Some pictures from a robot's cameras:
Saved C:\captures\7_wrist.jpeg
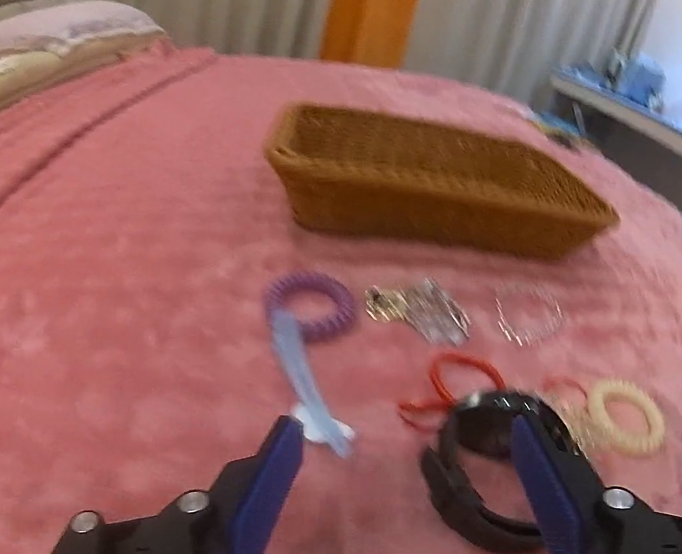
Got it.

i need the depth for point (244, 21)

Roughly 1652 mm from the viewpoint.

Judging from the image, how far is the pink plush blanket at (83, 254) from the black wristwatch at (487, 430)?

262 mm or so.

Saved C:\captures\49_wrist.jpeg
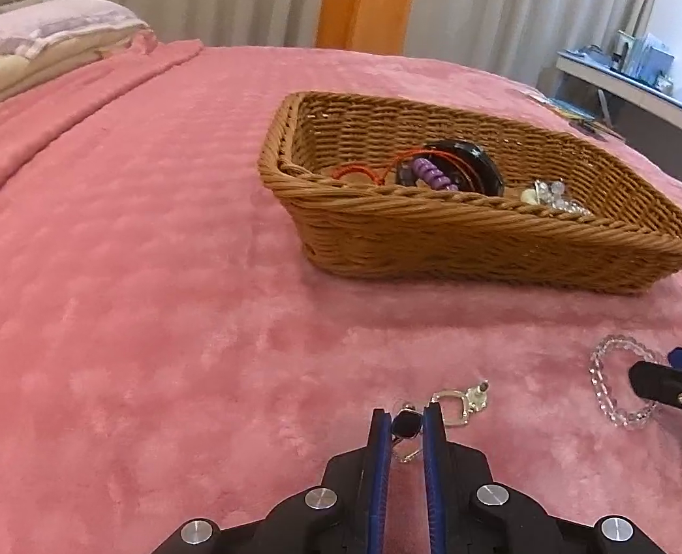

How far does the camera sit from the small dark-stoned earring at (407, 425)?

It's 124 mm away.

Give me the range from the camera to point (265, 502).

About 112 mm.

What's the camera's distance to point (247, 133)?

The depth is 384 mm.

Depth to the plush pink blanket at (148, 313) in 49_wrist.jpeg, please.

Looks like 176 mm.

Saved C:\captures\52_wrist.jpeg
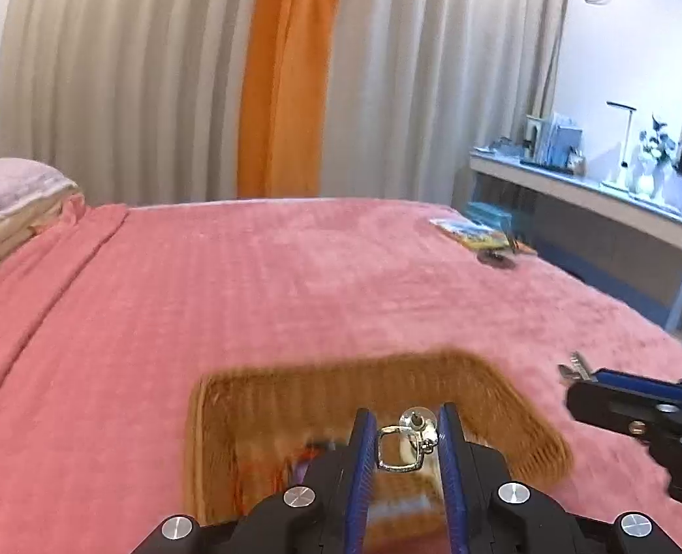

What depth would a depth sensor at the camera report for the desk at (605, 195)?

Around 1252 mm.

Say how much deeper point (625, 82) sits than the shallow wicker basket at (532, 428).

I'd say 1250 mm.

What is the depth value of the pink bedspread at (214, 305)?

About 609 mm.

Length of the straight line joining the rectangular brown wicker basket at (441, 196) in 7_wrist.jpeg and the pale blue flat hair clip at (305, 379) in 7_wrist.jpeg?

Around 142 mm.

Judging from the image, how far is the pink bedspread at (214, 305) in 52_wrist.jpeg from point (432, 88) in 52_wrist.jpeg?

~1839 mm

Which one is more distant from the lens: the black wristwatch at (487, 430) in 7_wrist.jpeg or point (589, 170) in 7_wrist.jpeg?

Point (589, 170) in 7_wrist.jpeg.

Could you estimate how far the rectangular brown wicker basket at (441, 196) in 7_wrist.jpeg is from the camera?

Maybe 242 mm.

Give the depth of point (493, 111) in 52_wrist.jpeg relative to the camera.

That's 2101 mm.

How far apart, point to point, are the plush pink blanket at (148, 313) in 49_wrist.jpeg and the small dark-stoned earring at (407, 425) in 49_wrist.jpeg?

That's roughly 129 mm.

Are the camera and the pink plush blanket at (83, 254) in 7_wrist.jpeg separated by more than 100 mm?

Yes

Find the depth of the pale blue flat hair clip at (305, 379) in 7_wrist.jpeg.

Roughly 171 mm from the viewpoint.

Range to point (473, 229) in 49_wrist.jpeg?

Around 161 mm.

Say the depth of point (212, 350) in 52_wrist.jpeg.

488 mm from the camera.

